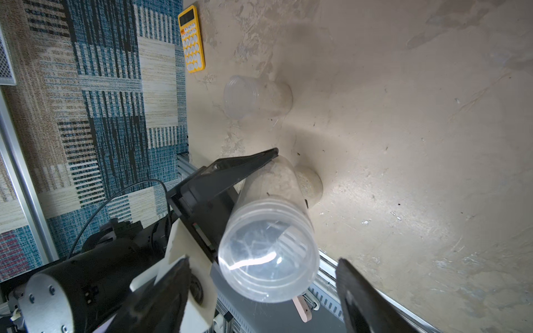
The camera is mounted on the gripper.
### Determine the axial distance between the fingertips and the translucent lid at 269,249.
0.005 m

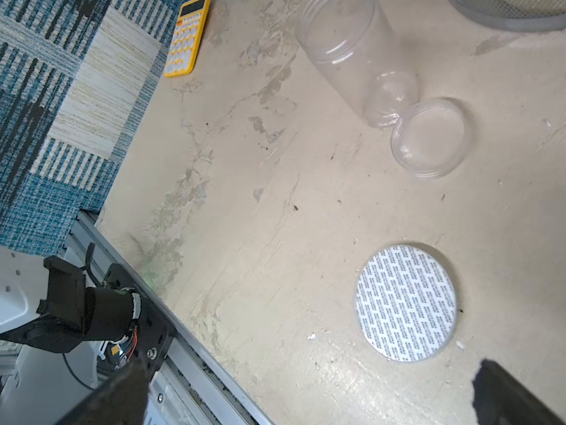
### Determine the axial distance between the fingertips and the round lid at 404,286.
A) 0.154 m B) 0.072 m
A

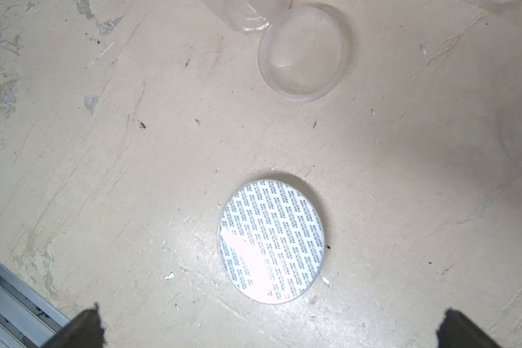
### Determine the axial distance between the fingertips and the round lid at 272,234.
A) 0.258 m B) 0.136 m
B

